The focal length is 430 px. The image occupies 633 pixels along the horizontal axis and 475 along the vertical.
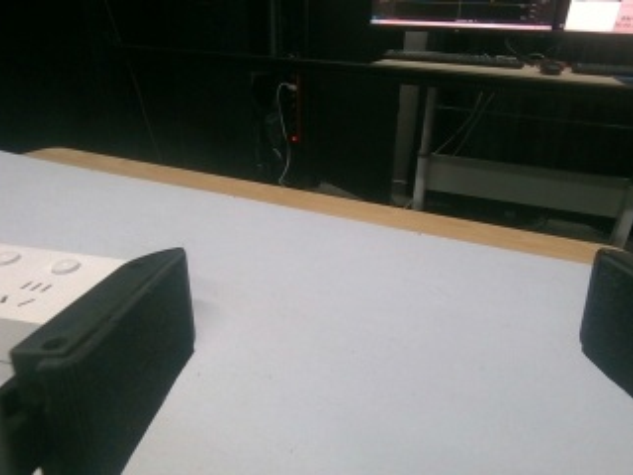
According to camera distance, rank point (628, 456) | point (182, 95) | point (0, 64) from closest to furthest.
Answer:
point (628, 456)
point (0, 64)
point (182, 95)

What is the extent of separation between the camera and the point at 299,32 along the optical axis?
208.1 centimetres

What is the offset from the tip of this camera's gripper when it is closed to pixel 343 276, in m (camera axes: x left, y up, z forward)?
(-0.007, -0.024, 0.225)

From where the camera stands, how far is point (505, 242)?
437 mm

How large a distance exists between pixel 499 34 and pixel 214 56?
3.166 feet

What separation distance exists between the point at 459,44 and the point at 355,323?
63.64 inches

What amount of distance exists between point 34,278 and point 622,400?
34.3cm

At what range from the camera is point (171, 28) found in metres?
1.446

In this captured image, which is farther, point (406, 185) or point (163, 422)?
point (406, 185)

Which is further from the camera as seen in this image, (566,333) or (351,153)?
(351,153)

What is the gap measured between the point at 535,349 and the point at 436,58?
137.9cm

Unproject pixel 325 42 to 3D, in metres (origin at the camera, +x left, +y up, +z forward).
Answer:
(-0.046, 0.936, 2.057)

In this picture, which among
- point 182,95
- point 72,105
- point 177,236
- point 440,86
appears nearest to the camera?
point 177,236

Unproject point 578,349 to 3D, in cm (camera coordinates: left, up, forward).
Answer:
(-16.6, -7.1, 26.3)

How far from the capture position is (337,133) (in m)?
2.224

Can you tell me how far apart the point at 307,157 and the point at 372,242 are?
2060 mm

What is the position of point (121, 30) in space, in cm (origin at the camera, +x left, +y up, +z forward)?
(64.4, 68.7, 145.2)

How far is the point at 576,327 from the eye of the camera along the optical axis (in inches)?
11.14

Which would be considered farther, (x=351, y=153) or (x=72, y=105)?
(x=351, y=153)

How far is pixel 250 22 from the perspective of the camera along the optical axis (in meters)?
1.585

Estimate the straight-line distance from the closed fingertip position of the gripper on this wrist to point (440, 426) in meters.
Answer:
0.140

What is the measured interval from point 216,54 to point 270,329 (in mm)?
1122

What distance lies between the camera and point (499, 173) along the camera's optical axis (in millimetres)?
1763

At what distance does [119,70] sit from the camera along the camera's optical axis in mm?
1484

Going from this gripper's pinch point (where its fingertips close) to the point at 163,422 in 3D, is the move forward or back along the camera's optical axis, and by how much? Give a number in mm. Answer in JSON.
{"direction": "forward", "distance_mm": 99}

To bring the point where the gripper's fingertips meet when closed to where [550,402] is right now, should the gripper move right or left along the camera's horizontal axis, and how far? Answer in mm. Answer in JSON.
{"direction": "right", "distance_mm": 112}

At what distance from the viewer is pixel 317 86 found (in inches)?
87.13
